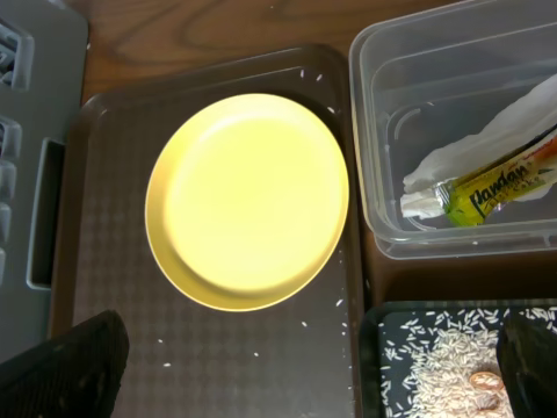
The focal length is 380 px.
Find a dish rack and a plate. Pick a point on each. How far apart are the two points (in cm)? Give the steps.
Dish rack: pixel (13, 48), depth ≈ 36.3 cm
Plate: pixel (247, 195), depth ≈ 33.3 cm
Difference in the image plane ≈ 27.5 cm
Depth difference = 36.3 - 33.3 = 3.0 cm
Total distance = √(difference in the image plane² + depth difference²) = √(27.5² + 3.0²) = 27.7 cm
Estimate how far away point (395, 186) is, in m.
0.30
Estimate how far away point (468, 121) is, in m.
0.29
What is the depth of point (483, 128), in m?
0.29
